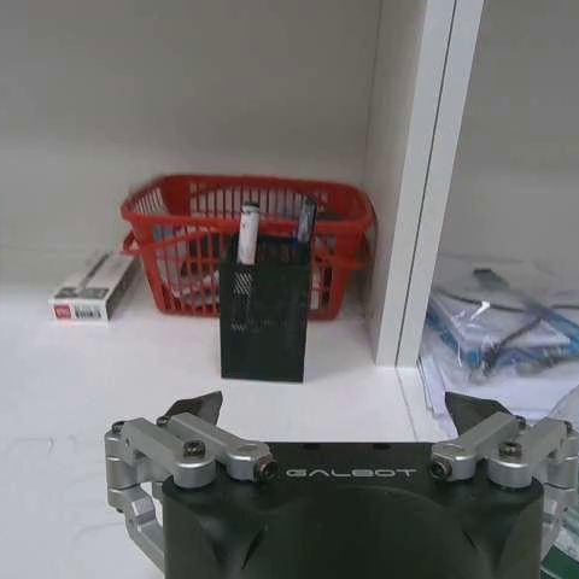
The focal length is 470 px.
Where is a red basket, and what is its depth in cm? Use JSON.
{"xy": [165, 217], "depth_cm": 43.0}
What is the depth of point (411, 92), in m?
0.348
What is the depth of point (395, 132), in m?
0.406
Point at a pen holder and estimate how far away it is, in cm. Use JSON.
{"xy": [264, 296], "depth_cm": 37.4}
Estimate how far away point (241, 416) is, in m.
0.370
